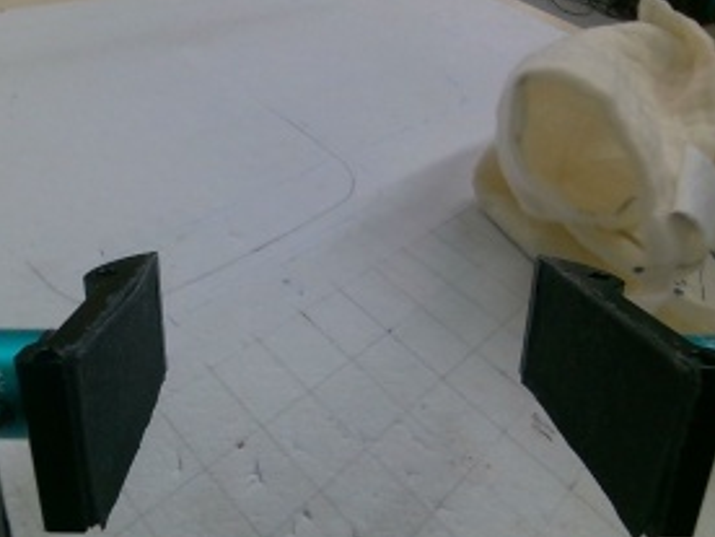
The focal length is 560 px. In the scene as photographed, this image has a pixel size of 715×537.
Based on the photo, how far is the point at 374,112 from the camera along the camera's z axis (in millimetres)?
312

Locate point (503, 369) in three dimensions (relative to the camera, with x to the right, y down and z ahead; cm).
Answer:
(4.9, 3.5, 20.0)

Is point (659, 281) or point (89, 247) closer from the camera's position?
point (89, 247)

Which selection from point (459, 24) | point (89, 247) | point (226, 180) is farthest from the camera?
point (459, 24)

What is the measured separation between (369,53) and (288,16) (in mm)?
64

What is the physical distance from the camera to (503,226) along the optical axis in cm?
25.6

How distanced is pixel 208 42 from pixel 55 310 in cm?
21.6

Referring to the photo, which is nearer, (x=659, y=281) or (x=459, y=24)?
(x=659, y=281)

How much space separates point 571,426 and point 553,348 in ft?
0.042

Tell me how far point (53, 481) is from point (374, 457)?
10.9 centimetres

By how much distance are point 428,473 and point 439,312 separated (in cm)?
6.4

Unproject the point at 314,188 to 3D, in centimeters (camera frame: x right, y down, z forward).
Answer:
(-1.9, -3.5, 24.7)

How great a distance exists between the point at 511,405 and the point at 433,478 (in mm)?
42

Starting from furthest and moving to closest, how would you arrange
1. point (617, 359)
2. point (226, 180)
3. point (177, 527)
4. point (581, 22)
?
1. point (581, 22)
2. point (226, 180)
3. point (177, 527)
4. point (617, 359)

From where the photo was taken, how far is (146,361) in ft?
0.293

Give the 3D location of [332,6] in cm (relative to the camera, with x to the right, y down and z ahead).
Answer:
(-1.9, -19.5, 41.7)

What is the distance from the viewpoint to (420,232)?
244 millimetres

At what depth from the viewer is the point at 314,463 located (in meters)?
0.156

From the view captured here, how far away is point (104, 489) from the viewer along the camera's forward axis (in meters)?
0.072

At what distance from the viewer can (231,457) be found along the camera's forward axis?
0.150 meters

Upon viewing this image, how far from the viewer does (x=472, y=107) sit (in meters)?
0.346

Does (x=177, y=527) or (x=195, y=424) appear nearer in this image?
(x=177, y=527)

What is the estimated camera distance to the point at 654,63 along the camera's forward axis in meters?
0.212
